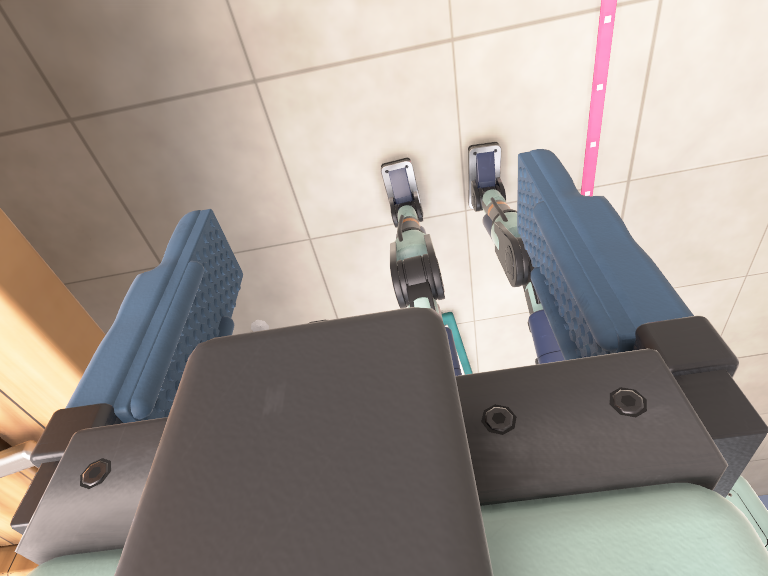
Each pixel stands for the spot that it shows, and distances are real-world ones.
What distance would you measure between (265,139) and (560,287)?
3.393 feet

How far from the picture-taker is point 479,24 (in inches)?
36.53

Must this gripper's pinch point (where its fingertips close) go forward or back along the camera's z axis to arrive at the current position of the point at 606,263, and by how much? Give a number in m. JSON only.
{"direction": "back", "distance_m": 0.056}

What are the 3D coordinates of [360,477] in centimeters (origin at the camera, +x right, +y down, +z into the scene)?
(-0.2, 1.7, 4.2)

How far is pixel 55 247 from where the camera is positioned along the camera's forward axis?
1207mm

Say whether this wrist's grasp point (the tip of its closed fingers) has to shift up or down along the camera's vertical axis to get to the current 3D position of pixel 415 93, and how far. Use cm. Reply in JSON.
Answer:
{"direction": "up", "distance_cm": 38.4}

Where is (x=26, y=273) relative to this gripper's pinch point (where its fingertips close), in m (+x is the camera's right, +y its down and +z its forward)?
(-0.280, 0.011, 0.227)

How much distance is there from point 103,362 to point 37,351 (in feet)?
1.214

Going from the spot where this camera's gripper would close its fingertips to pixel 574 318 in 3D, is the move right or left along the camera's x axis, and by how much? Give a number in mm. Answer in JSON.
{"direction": "right", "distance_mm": 49}

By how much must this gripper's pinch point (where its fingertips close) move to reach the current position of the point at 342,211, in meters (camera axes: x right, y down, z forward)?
(-0.097, -0.166, 1.030)

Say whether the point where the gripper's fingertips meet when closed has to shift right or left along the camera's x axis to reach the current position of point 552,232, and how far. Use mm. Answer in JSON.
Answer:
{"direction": "right", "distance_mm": 45}

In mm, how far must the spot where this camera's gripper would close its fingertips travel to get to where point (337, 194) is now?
1023

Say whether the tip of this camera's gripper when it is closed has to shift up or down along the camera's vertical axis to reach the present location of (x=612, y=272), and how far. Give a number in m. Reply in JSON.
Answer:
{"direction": "down", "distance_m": 0.020}

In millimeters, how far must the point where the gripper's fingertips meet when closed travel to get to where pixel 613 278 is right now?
81

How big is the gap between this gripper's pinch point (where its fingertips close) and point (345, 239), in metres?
1.094

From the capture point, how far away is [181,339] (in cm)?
12.0

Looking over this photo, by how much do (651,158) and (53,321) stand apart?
1.216 metres

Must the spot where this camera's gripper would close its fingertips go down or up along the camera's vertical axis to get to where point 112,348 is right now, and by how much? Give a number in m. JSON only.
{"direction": "down", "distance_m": 0.036}

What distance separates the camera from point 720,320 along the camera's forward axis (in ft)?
5.024

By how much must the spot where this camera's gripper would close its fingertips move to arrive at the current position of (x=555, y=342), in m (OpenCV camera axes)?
(0.246, 0.099, 0.520)
